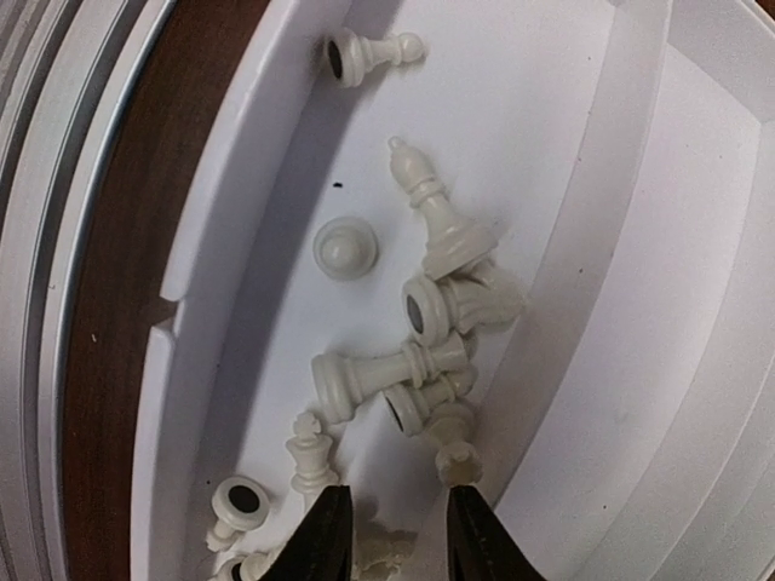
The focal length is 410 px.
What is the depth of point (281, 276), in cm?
10.7
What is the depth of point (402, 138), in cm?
10.4
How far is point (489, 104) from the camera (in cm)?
10.4
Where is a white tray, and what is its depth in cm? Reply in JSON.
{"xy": [598, 130], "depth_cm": 10.0}
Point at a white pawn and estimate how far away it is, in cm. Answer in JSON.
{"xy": [354, 55], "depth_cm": 8.8}
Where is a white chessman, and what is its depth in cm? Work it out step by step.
Pixel: (345, 380)
Endpoints: (316, 390), (467, 367)
Size in the image = √((467 − 316)² + (390 − 367)²) = 153 px
Actual size ≈ 4.1 cm
Depth = focal length × actual size / size in the image = 410 × 4.1 / 153 = 11.0 cm
